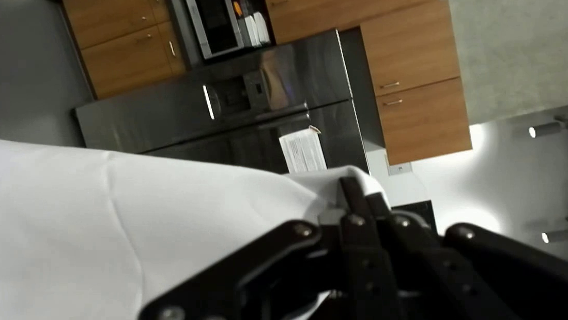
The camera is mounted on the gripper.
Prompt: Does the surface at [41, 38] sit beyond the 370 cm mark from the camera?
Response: Nope

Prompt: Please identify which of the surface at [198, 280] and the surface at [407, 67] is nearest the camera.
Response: The surface at [198, 280]

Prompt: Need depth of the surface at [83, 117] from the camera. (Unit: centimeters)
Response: About 229 cm

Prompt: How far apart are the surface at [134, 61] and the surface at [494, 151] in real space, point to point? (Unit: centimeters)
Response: About 310 cm

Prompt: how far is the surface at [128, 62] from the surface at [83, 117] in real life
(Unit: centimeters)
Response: About 42 cm

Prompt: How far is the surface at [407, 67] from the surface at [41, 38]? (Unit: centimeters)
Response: About 215 cm

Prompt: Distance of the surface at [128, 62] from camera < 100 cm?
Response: Nope

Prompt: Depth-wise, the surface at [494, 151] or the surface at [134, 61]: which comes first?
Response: The surface at [134, 61]

